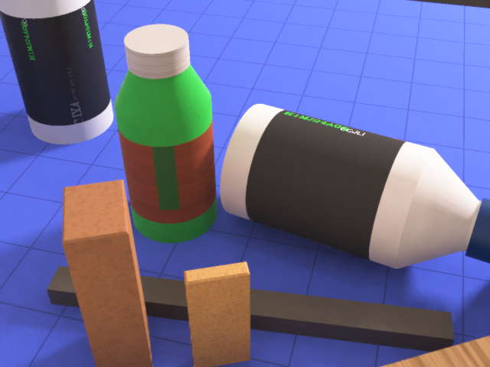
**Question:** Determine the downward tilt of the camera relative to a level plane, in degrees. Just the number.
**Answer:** 40

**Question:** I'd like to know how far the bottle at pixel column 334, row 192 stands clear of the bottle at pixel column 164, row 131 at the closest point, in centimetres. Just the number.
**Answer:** 0.9

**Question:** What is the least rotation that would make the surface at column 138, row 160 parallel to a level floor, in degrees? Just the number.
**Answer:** 90

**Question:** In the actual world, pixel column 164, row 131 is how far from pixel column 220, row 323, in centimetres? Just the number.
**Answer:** 9.5

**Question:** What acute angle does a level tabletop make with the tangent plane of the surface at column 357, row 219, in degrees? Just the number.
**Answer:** 72

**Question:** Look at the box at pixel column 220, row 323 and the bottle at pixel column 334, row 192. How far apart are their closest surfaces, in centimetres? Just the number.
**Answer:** 6.1

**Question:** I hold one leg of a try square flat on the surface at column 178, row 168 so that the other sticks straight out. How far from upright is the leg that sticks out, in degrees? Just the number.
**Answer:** 90

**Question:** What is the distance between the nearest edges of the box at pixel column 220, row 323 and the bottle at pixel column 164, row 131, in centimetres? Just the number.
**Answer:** 7.5

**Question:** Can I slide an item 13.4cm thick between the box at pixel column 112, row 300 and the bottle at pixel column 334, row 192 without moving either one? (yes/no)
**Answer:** no

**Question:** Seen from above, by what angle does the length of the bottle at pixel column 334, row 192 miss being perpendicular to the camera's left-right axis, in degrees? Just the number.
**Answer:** 63

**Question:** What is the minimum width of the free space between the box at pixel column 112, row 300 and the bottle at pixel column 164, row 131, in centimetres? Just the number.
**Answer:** 5.3

